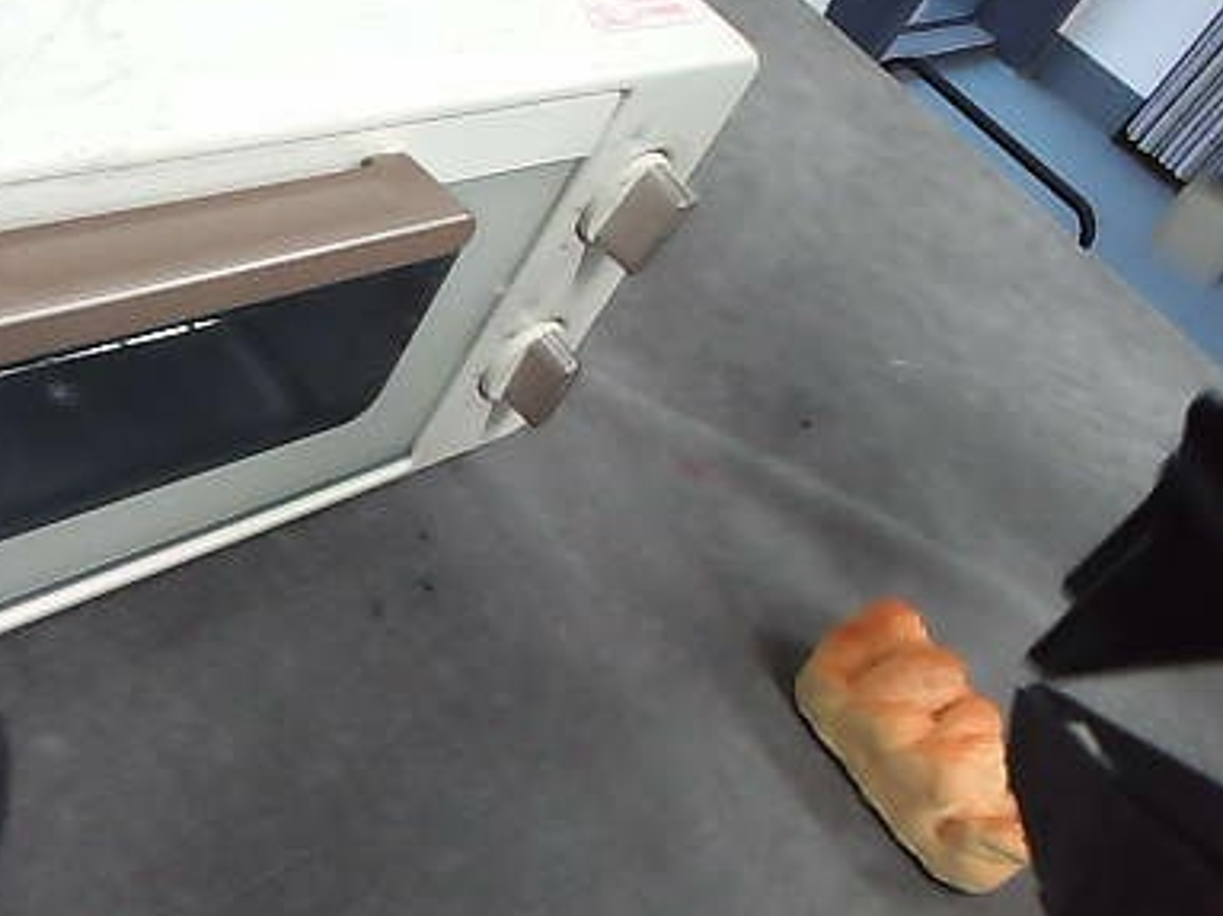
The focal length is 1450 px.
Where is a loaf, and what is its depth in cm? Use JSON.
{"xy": [921, 738], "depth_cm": 50.9}
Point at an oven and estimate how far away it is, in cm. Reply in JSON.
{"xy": [46, 39], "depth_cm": 29.0}
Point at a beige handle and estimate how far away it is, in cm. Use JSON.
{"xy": [154, 260], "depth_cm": 27.8}
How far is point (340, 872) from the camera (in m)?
0.420
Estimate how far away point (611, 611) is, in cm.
54.2
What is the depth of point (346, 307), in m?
0.417
